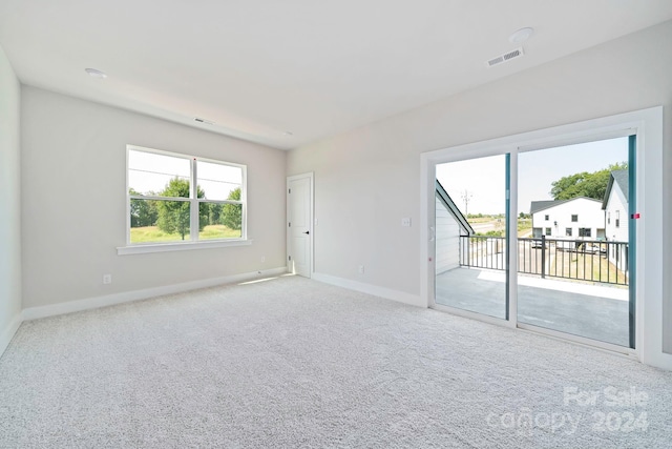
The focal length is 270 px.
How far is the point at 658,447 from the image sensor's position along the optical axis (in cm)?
142

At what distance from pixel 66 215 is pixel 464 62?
4.97 metres

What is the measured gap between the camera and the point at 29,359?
230 cm

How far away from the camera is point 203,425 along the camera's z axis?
1570 mm

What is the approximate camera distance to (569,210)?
2.84m

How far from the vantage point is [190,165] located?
4625 millimetres

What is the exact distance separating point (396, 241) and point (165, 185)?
3743 millimetres

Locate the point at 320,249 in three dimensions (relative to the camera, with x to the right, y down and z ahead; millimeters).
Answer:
(-294, 486, 5246)

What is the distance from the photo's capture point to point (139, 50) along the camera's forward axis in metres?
2.46

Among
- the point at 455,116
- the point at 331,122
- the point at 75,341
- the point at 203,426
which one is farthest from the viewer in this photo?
the point at 331,122

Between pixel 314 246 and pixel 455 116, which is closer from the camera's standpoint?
pixel 455 116

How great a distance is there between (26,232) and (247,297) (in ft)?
8.76

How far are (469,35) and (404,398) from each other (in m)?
2.85

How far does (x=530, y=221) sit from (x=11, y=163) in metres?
5.53

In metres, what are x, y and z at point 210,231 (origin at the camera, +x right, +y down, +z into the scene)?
(-2.25, 0.13, 4.88)

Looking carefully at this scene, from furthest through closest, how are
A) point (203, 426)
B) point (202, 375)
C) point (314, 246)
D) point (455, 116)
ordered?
point (314, 246) > point (455, 116) > point (202, 375) > point (203, 426)

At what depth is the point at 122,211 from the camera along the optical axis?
387 centimetres

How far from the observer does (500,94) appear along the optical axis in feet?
9.84

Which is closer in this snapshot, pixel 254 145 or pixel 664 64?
pixel 664 64

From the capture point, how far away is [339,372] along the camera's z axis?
6.93 ft

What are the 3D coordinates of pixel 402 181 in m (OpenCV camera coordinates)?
(0.97, -0.62, 3.94)

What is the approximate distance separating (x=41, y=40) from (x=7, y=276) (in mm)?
2215
